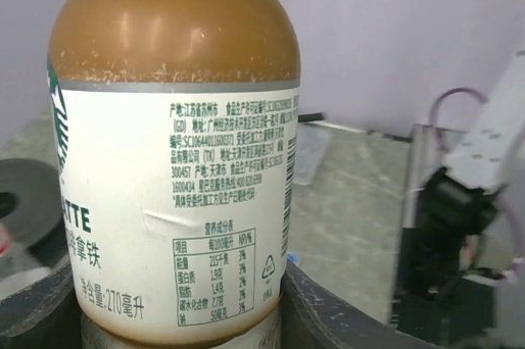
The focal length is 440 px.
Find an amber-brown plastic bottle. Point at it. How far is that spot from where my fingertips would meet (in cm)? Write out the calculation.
Where the fingertips would meet: pixel (190, 253), depth: about 14.9 cm
Amber-brown plastic bottle: pixel (175, 51), depth: about 7.0 cm
Forward = object depth - fingertip depth = 7.0 - 14.9 = -7.9 cm
Right of the fingertips: about 0.1 cm
Down from the fingertips: about -4.1 cm
Total distance = sqrt(forward^2 + right^2 + down^2) = sqrt((-7.9)^2 + 0.1^2 + (-4.1)^2) = 8.9 cm
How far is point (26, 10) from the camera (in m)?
0.793
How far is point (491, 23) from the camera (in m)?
0.676
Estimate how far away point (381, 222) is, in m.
0.679
